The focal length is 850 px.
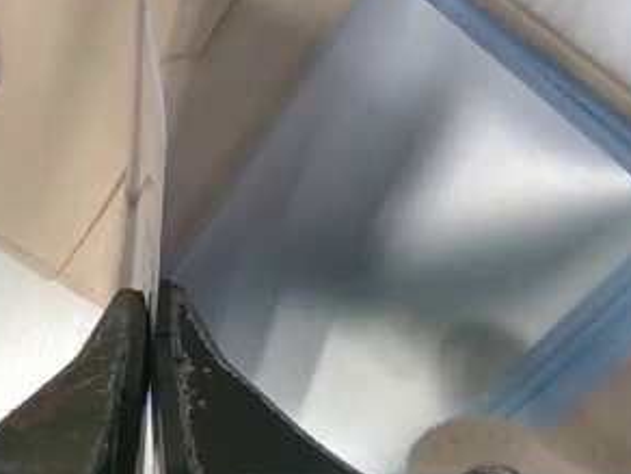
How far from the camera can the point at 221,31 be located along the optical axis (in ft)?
0.518

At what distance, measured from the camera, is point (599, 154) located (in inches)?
5.54

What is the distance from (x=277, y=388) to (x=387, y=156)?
0.053 metres

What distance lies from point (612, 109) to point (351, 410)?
73 millimetres

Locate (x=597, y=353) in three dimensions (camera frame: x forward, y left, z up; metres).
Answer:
(0.149, -0.046, -0.019)

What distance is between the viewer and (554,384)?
153mm

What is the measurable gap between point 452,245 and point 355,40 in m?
0.040

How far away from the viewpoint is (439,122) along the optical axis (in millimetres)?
148

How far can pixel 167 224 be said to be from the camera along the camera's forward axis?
168 mm

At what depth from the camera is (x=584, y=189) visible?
14.3 cm

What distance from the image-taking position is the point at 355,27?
149mm

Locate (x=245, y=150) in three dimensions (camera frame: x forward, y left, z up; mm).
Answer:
(162, 14, 17)

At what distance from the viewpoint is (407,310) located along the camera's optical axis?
0.160 metres

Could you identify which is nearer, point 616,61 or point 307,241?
point 616,61

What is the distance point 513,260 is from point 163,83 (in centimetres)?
7.1

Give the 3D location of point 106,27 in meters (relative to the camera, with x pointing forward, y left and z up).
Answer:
(0.165, 0.042, 0.042)

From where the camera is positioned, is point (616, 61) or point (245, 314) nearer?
point (616, 61)

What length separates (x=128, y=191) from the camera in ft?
0.547

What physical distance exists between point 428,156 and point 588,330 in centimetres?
3.8

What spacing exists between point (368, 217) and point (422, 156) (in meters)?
0.015

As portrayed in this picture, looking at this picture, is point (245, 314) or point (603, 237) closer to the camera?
point (603, 237)
